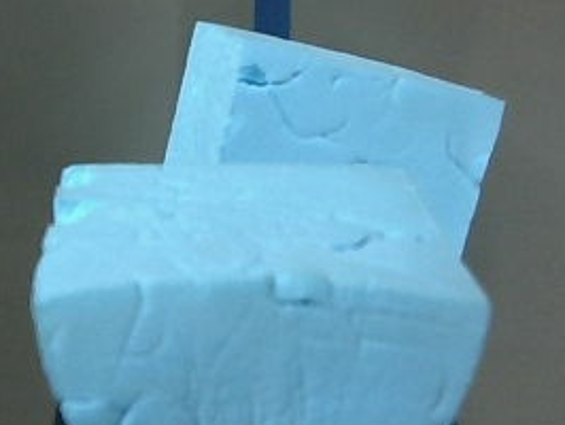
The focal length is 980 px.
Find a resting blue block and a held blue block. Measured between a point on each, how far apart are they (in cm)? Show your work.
Resting blue block: at (353, 137), depth: about 20.4 cm
Held blue block: at (260, 379), depth: about 13.2 cm
Gap in the image plane: about 3.8 cm
Depth gap = 20.4 - 13.2 = 7.2 cm
Straight-line distance = sqrt(gap in the image plane^2 + depth gap^2) = sqrt(3.8^2 + 7.2^2) = 8.1 cm
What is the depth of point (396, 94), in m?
0.20
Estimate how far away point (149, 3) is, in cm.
25.9
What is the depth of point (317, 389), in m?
0.13
